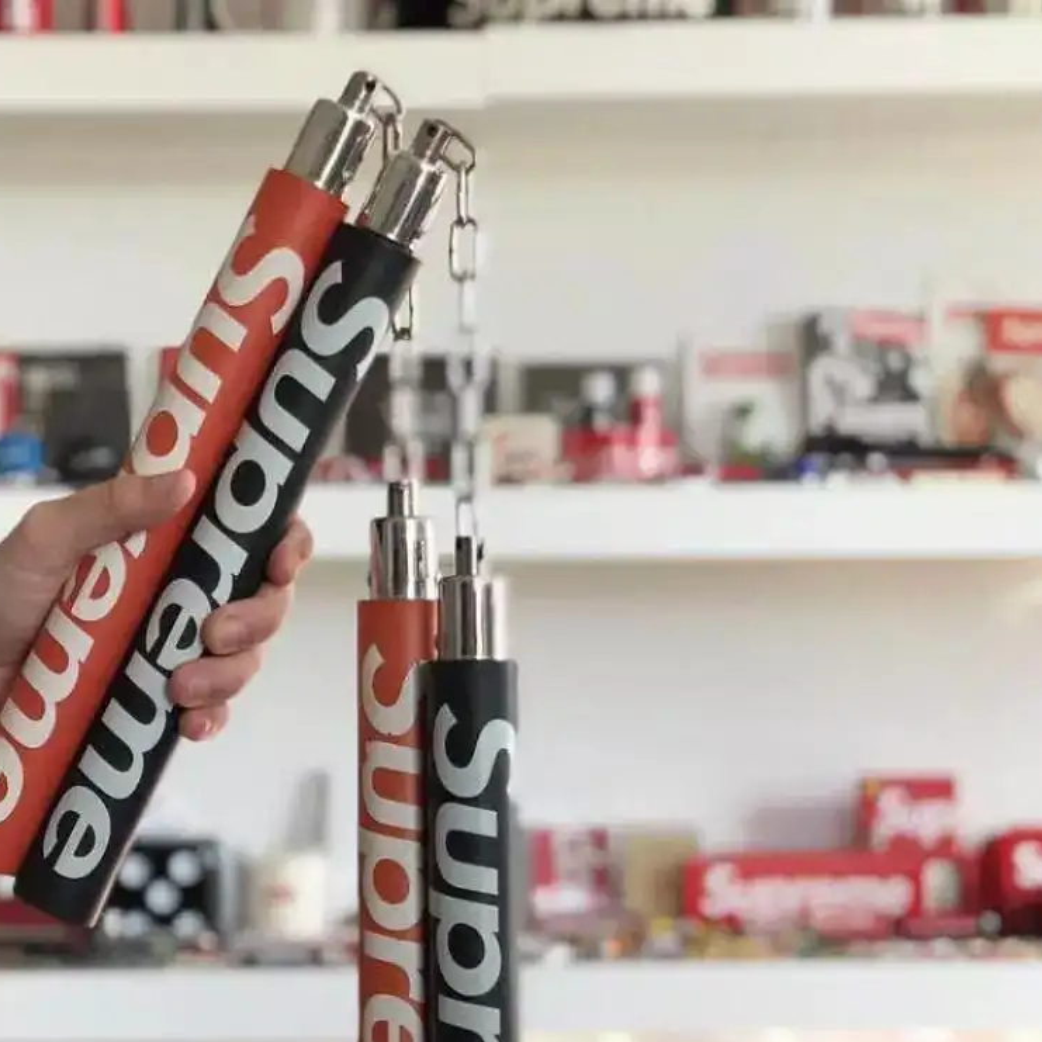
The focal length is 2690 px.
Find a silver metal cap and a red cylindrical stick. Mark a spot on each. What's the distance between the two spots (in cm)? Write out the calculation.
Silver metal cap: pixel (411, 186), depth ≈ 97.4 cm
Red cylindrical stick: pixel (394, 933), depth ≈ 97.7 cm
Offset in the image plane ≈ 27.0 cm
Depth offset = 97.7 - 97.4 = 0.3 cm
Total distance = √(offset in the image plane² + depth offset²) = √(27.0² + 0.3²) = 27.0 cm
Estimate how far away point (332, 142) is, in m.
0.987
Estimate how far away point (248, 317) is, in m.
1.001
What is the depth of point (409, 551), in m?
0.988
